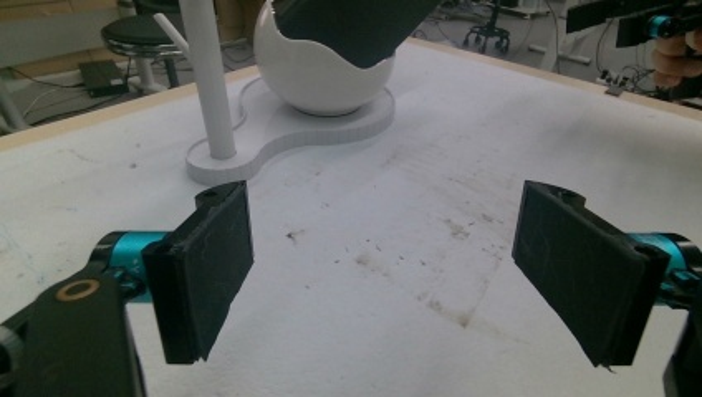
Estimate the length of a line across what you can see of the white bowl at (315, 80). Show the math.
Actual span ≈ 11.5 cm
Edge pixels: (256, 42), (373, 95)
Apparent span = √((373 - 256)² + (95 - 42)²) = 128 px
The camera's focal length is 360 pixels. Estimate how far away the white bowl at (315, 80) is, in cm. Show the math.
Distance = focal length × actual span / apparent span = 360 × 11.5 / 128 = 32.3 cm
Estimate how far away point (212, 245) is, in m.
0.084
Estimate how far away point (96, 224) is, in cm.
23.2
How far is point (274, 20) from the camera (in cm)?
30.0
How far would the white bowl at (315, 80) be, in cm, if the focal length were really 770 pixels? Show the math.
Distance = focal length × actual span / apparent span = 770 × 11.5 / 128 = 69.2 cm
